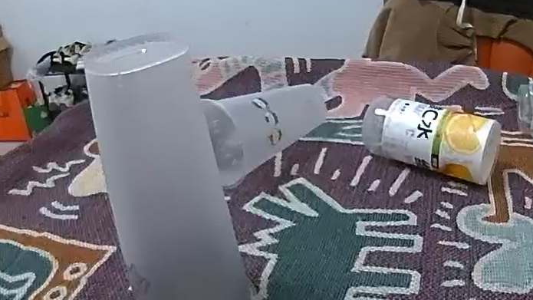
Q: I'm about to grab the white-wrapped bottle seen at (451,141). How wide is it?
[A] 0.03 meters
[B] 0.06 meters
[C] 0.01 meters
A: B
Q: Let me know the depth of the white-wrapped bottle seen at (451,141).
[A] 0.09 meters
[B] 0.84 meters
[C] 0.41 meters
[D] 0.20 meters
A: C
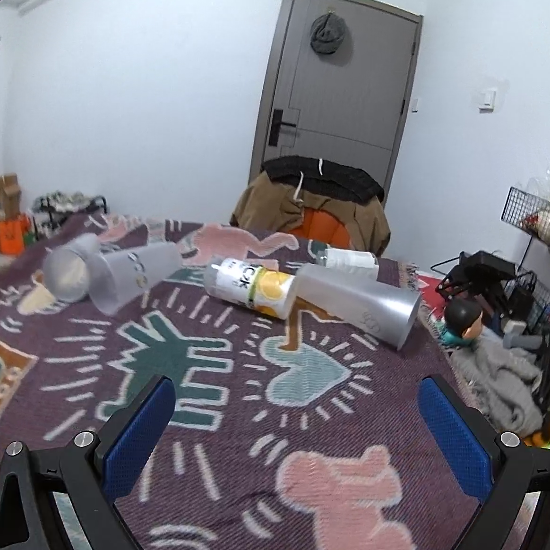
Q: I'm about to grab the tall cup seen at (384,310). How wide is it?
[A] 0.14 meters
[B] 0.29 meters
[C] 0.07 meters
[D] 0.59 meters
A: C
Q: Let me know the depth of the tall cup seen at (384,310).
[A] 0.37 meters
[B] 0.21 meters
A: A
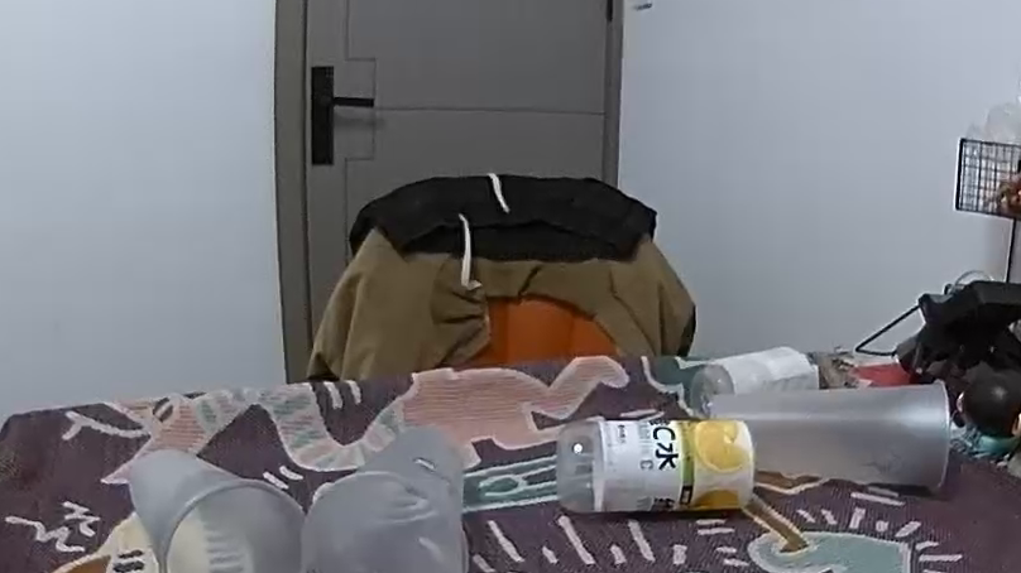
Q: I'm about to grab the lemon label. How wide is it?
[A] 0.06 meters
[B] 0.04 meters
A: A
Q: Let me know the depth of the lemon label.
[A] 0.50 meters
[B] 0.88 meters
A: A
